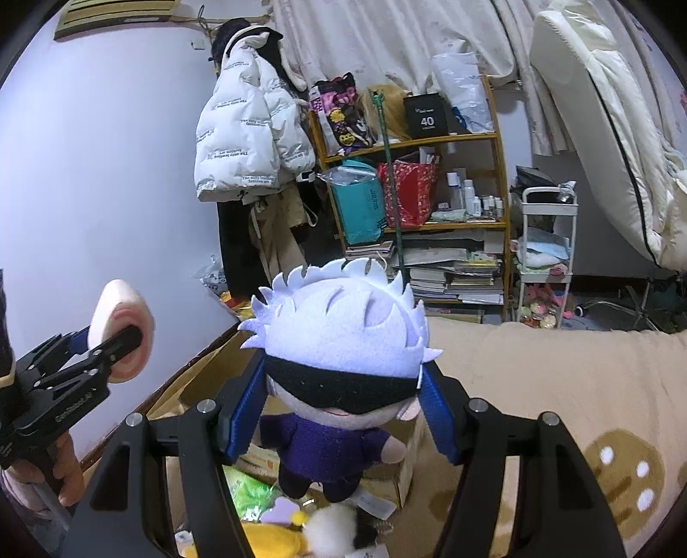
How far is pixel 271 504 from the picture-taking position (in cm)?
19.7

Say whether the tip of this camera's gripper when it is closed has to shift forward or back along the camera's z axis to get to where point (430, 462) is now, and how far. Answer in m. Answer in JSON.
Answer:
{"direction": "forward", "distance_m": 0.101}

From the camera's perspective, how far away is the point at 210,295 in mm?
1210

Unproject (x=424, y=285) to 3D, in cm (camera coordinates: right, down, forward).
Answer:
(34.3, 0.2, 107.0)

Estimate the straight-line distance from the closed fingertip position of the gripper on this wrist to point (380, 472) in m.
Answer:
0.096

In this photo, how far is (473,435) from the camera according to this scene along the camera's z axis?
0.061 metres

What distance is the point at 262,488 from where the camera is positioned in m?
0.212

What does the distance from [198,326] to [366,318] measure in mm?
1307

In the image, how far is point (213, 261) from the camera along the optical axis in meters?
1.178

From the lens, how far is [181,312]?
1087mm

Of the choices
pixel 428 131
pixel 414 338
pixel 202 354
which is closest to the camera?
pixel 414 338

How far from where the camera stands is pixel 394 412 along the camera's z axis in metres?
0.097

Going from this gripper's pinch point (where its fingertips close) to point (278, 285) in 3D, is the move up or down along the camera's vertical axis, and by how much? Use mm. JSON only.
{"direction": "up", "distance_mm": 36}

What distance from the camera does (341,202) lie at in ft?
3.229

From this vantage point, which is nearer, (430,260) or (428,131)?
(428,131)

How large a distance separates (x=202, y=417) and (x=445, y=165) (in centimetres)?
119.0

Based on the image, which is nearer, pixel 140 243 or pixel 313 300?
pixel 313 300

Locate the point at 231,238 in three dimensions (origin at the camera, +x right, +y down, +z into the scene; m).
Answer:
(-0.461, -0.196, 1.021)

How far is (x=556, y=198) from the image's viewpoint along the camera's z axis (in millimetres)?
575

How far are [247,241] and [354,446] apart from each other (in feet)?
3.459

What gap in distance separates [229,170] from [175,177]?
542mm

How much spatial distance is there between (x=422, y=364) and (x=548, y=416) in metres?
0.054

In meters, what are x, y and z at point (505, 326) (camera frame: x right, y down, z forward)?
(0.280, 0.071, 0.390)

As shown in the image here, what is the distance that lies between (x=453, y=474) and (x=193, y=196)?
136.5 centimetres

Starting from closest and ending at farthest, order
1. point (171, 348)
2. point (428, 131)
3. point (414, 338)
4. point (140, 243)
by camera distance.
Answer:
point (414, 338)
point (428, 131)
point (140, 243)
point (171, 348)

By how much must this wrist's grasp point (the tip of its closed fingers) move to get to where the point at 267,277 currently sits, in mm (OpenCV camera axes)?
(-336, -71, 1030)

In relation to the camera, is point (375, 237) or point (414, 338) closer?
point (414, 338)
